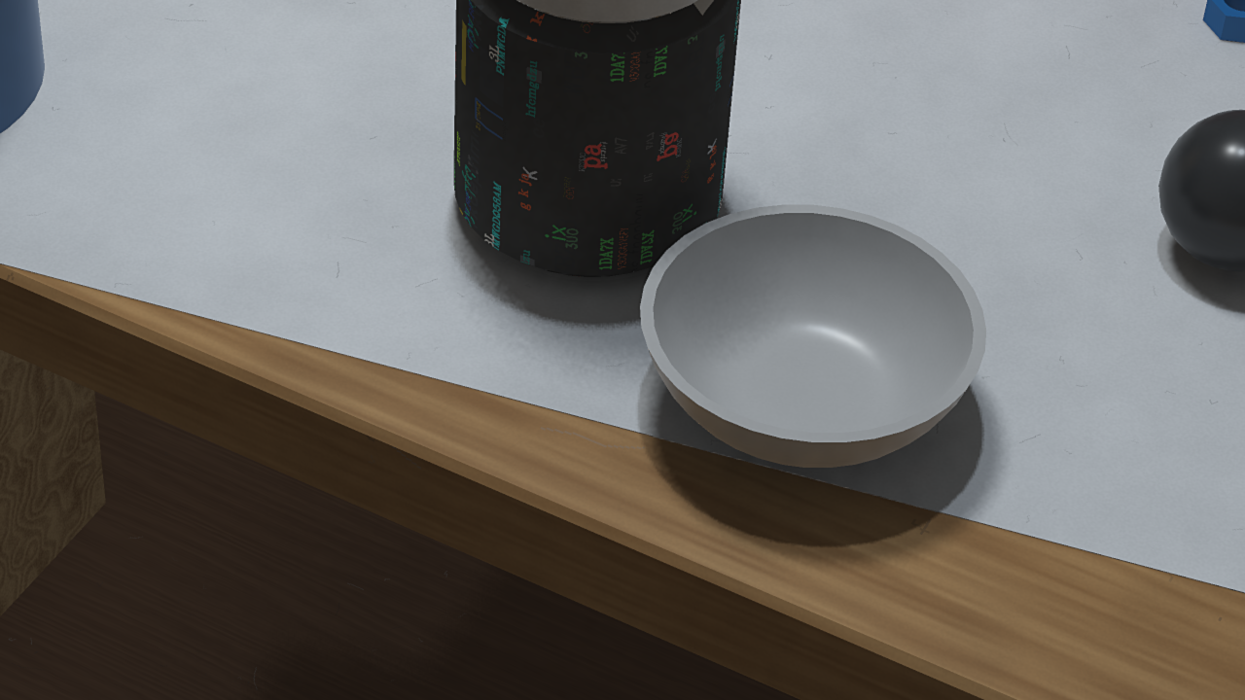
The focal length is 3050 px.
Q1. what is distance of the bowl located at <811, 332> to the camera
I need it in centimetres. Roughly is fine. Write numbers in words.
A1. Seventy-three centimetres.

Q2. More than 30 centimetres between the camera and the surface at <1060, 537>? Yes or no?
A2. Yes.

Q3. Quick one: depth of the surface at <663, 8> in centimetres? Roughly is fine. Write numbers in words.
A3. Sixty-nine centimetres.

